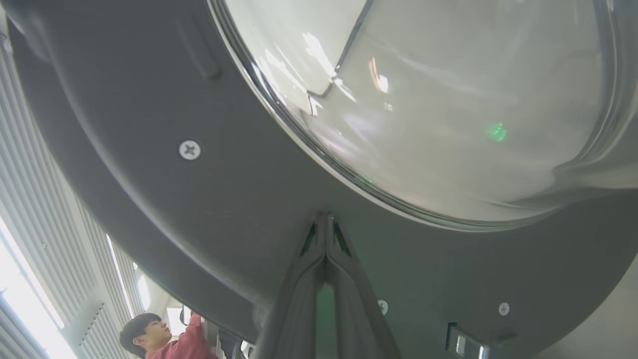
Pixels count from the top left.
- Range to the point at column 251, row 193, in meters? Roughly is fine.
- 0.10 meters
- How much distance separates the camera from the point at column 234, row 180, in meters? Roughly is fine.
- 0.10 meters
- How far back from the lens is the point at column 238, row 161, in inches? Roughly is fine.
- 4 inches
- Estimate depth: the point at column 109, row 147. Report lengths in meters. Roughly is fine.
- 0.09 meters
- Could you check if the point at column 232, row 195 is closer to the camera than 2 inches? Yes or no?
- no
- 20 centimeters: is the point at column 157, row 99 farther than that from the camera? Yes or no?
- no
